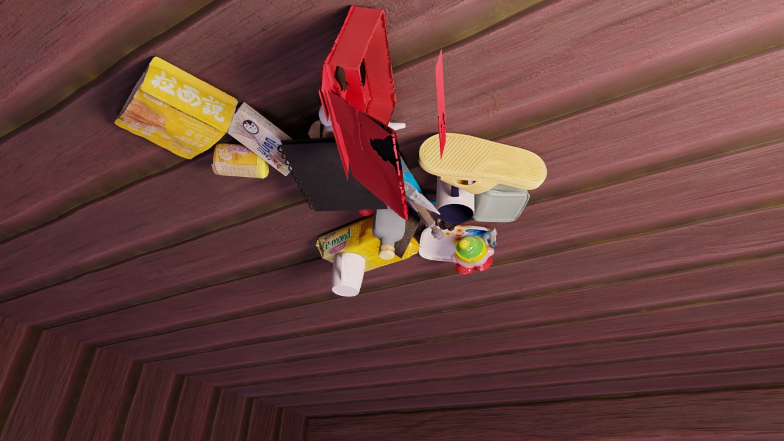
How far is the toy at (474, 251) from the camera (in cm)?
137.4
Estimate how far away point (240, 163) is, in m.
1.125
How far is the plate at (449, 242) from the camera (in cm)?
144.7
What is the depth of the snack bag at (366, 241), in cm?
144.9
